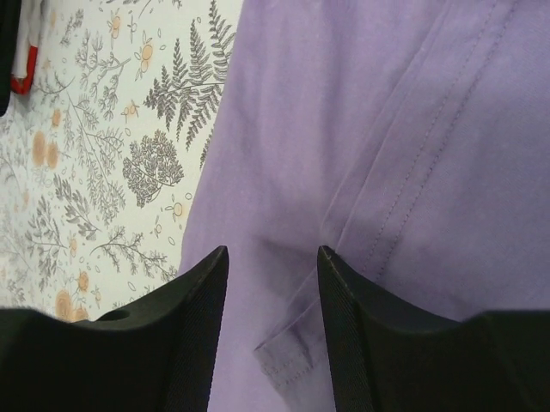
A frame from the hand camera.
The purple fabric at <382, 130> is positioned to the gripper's right.
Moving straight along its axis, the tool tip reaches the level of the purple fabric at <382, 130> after 3.2 centimetres.
